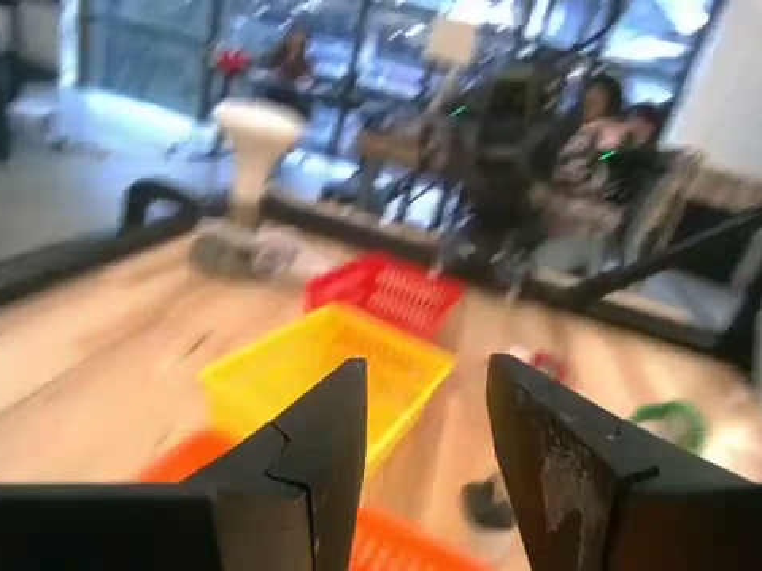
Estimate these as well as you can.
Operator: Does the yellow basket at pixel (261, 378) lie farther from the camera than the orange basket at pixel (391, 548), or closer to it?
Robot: Farther.
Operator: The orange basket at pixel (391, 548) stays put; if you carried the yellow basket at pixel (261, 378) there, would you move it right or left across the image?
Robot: Right.
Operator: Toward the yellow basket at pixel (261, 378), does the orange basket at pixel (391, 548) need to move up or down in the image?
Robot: Up.
